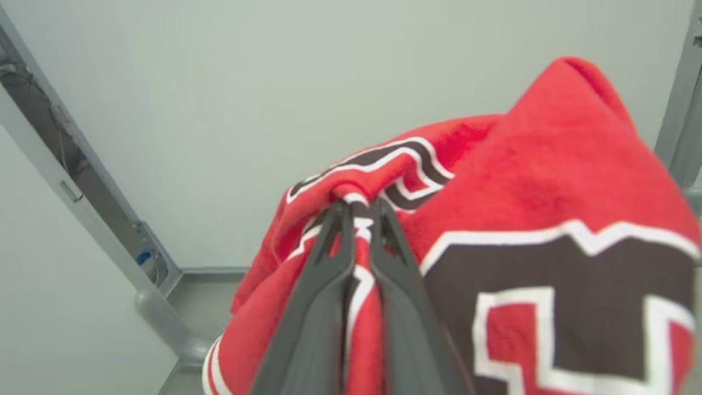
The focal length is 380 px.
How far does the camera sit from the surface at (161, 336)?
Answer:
65.2 centimetres, roughly.
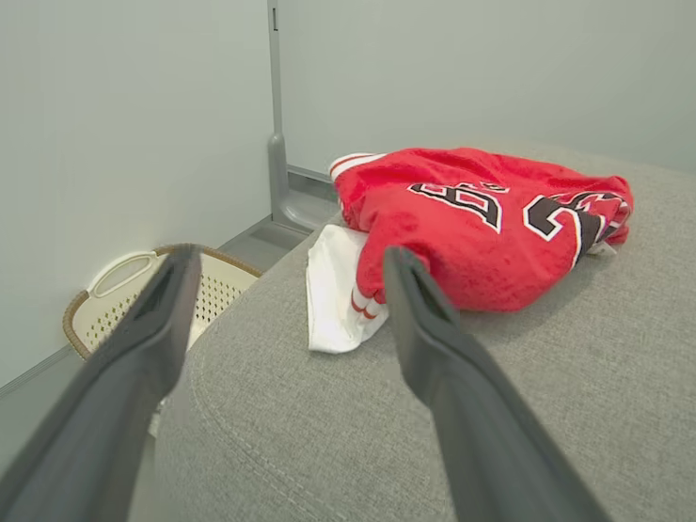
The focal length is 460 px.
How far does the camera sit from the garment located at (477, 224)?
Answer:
27.8 centimetres, roughly.
